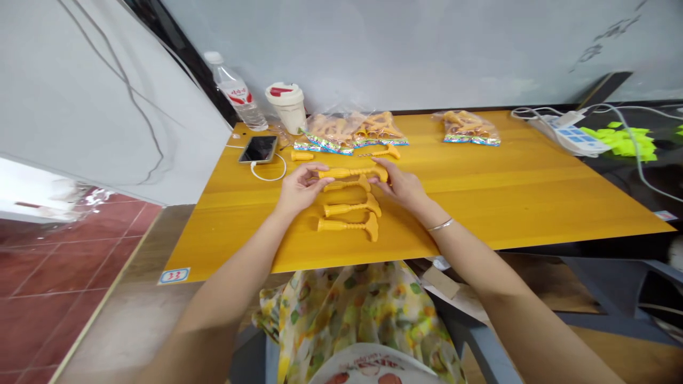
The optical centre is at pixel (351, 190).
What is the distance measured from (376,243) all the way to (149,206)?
1894 mm

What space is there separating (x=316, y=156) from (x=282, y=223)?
26.8cm

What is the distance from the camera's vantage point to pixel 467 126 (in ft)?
1.610

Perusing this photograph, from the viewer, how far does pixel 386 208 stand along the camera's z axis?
1.213 ft

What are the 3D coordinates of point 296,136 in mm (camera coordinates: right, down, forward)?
(-161, -209, 492)

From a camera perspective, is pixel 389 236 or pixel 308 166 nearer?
pixel 308 166

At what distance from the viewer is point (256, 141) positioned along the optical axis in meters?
0.582

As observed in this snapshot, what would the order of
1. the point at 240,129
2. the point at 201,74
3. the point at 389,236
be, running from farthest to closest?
the point at 240,129 → the point at 201,74 → the point at 389,236

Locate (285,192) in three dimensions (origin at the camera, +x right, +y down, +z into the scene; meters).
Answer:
(-0.111, 0.003, 0.284)

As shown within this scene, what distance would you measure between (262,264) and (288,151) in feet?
1.234

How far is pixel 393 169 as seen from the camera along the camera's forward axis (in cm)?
28.1

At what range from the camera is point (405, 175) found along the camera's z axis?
0.281m

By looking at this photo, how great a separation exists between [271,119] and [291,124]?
0.134 metres

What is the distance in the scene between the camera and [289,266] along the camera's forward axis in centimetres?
29.7

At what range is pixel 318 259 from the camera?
300 millimetres

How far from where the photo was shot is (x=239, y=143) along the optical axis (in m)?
0.481

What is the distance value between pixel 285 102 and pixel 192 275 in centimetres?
50.0

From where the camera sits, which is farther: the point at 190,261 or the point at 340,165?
the point at 340,165

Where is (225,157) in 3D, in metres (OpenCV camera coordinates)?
(-0.334, -0.116, 0.445)

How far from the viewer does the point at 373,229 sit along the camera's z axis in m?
0.327

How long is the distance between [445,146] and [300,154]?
1.363 feet

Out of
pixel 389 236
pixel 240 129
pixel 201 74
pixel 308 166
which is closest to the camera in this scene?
pixel 308 166

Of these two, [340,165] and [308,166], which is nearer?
[308,166]
